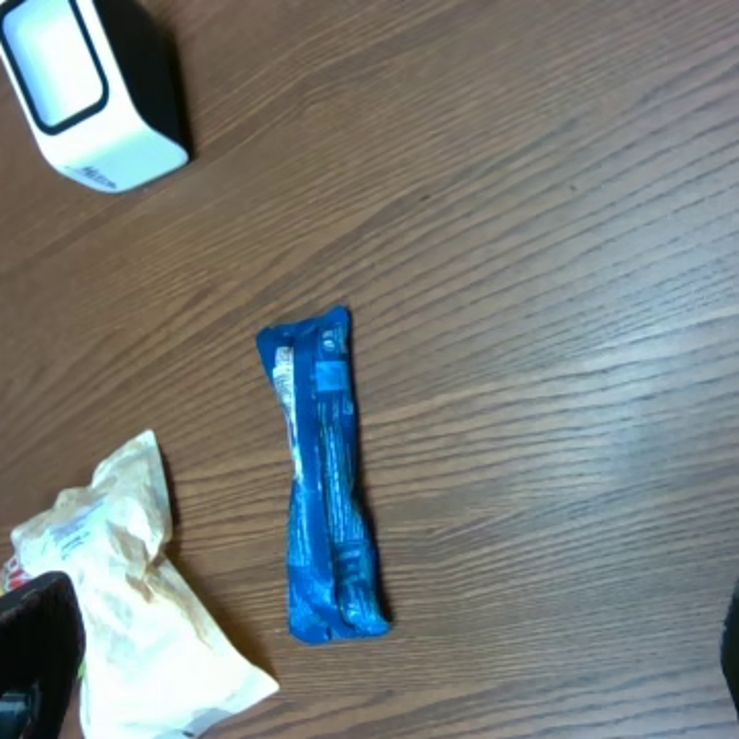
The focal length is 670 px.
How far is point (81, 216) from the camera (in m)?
0.523
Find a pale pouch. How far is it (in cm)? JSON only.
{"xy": [169, 680], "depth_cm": 43.4}
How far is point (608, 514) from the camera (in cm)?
34.3
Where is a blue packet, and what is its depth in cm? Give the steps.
Position in the image: (333, 598)
Opposite edges: (300, 321), (341, 639)
Apparent size = √((341 − 300)² + (639 − 321)²) = 321 px
Real size ≈ 19.6 cm
Distance from the camera = focal length × real size / apparent size = 670 × 19.6 / 321 = 40.9 cm
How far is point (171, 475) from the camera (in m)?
0.480
